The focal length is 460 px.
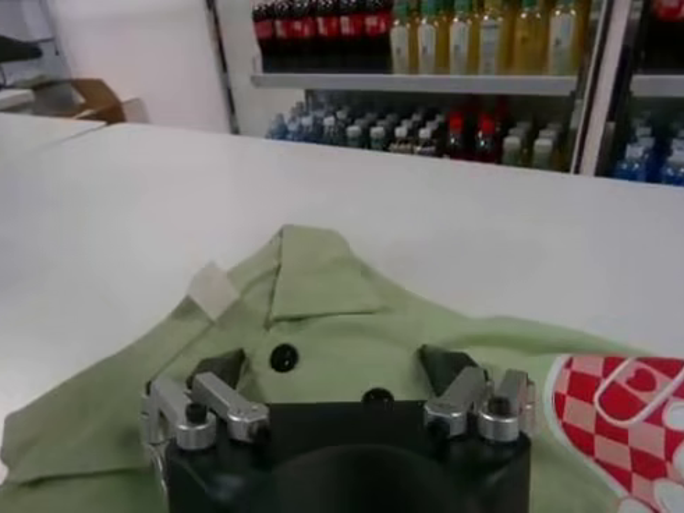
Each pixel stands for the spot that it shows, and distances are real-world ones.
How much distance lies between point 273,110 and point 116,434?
6.706 ft

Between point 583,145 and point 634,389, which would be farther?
point 583,145

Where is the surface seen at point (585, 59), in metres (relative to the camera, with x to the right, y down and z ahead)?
(0.481, -0.390, 0.936)

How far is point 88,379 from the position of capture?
238 mm

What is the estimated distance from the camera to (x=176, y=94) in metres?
2.455

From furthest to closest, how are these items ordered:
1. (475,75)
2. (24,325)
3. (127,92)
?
(127,92) > (475,75) > (24,325)

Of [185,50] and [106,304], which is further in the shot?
[185,50]

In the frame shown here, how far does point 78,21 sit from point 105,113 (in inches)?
20.46

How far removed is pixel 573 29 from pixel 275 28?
75.7 cm

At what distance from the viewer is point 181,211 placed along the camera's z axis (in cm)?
42.3

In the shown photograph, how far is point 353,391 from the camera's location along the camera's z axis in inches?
8.64

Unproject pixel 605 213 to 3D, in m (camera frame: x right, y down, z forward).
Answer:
(0.193, -0.031, 0.347)

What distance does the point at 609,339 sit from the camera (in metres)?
0.237

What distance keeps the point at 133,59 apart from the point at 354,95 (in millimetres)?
1617

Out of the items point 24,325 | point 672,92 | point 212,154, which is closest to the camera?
point 24,325

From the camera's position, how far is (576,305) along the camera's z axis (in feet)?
0.863

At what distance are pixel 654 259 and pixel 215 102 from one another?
7.744ft

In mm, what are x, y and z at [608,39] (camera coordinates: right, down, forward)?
(473, -386, 844)

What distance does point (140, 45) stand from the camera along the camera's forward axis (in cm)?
240.6

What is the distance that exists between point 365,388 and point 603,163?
99.8 centimetres

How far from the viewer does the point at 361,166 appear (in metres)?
0.466

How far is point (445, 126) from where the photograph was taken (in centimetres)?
128.7

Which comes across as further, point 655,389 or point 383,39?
point 383,39
